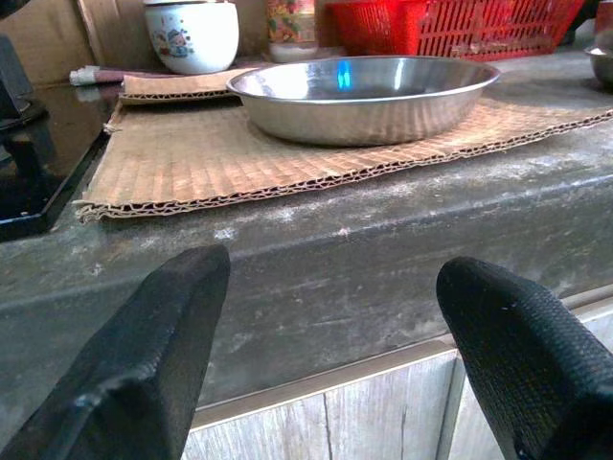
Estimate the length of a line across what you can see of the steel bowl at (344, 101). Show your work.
Real size ≈ 12.8 cm
Edge pixels: (242, 101), (476, 101)
Size in the image = 476 − 242 = 234 px
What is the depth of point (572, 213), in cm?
18.1
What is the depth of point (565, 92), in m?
0.326
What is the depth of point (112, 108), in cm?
34.9
